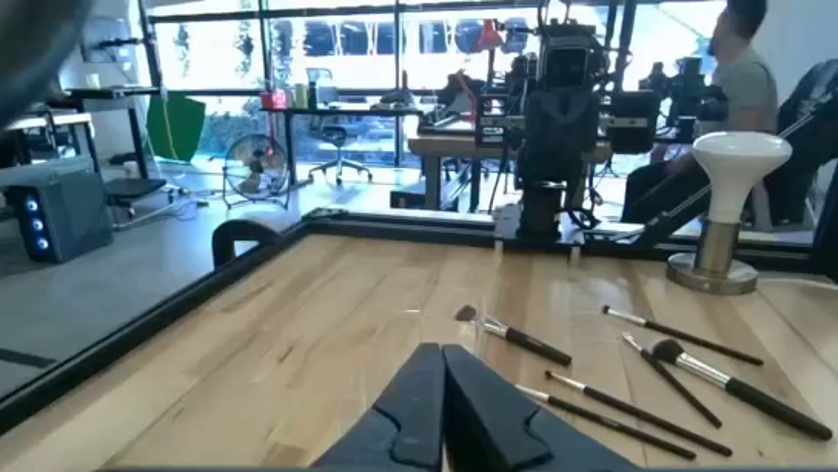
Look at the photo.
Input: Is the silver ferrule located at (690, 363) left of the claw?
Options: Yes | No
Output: No
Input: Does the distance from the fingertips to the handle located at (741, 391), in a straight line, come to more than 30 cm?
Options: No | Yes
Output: Yes
